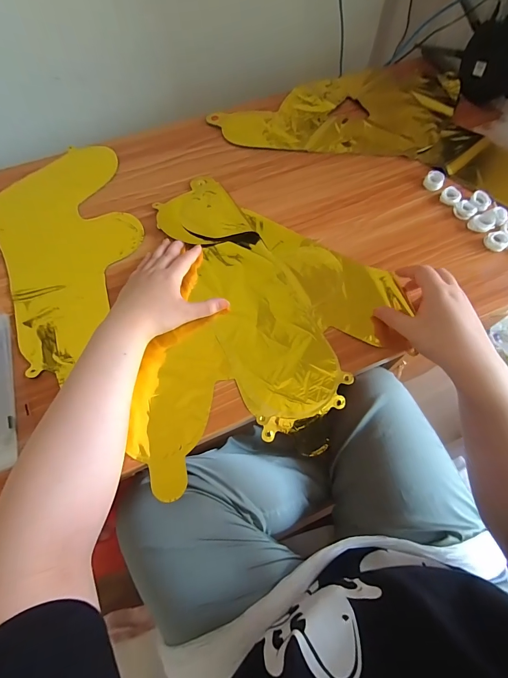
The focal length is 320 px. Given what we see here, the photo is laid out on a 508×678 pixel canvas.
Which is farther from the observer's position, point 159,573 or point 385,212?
point 385,212

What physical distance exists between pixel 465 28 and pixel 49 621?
0.984 metres

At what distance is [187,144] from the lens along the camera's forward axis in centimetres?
56.2

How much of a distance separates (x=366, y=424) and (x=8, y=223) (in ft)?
2.046

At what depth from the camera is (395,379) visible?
1.854 feet

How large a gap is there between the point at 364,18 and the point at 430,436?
95.8cm

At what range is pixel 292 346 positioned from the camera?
1.281ft

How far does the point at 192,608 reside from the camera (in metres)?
0.403

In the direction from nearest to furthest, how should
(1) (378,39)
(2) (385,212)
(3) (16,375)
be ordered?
1. (3) (16,375)
2. (2) (385,212)
3. (1) (378,39)

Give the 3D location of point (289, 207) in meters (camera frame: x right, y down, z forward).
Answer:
(0.055, -0.206, 0.498)

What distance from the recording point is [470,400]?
0.324m

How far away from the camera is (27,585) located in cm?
23.9

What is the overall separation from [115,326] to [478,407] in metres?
0.391

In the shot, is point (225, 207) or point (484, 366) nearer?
point (484, 366)

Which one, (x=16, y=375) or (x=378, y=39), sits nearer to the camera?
(x=16, y=375)

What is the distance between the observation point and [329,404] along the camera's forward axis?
368 millimetres

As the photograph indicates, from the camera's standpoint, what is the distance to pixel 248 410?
1.188ft

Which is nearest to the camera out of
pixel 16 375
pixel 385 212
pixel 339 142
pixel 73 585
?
pixel 73 585

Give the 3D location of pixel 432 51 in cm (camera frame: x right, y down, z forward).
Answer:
(36.7, -59.0, 65.3)

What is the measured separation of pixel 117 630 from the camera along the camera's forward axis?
0.510 m

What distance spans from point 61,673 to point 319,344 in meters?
0.351

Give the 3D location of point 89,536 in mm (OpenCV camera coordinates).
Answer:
(-148, 178, 286)

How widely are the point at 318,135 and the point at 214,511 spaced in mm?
641
